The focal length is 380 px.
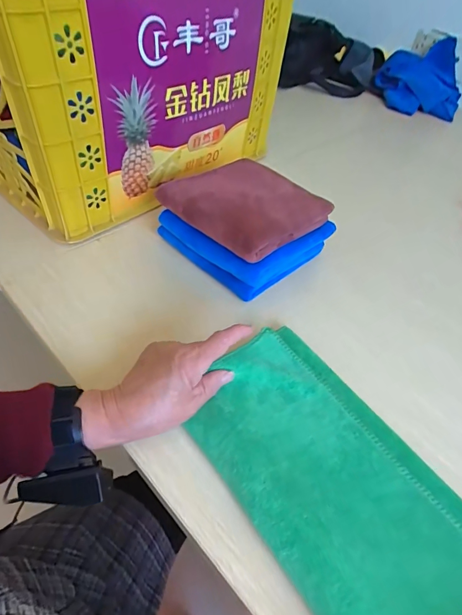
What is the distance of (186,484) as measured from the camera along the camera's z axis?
324 mm

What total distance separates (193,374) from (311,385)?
0.431ft

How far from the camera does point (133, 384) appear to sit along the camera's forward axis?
0.327 metres

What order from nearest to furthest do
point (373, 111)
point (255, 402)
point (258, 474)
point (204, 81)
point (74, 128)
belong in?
point (258, 474) < point (255, 402) < point (74, 128) < point (204, 81) < point (373, 111)

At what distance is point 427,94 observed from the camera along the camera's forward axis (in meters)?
1.049

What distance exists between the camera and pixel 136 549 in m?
0.494

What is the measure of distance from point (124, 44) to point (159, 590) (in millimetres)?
807

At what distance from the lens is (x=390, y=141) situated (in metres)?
1.134

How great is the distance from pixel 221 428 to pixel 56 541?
10.64 inches

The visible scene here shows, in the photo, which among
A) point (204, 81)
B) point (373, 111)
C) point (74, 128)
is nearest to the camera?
point (74, 128)

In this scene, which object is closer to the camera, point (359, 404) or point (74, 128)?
point (359, 404)

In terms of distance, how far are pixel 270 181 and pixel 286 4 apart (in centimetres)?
26.6

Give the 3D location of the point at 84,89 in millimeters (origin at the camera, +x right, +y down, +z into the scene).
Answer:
(-165, -246, 423)

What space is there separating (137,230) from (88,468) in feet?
1.201

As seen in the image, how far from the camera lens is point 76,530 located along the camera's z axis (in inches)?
17.95

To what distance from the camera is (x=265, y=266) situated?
442mm

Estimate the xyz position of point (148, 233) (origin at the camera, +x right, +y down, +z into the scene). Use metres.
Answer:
(-0.128, -0.116, 0.587)

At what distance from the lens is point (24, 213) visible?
1.856 feet

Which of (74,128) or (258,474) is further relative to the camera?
(74,128)

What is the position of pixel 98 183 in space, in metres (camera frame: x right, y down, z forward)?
(-0.179, -0.168, 0.507)

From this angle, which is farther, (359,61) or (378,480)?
(359,61)

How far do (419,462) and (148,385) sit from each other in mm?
256

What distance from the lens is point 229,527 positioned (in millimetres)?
311
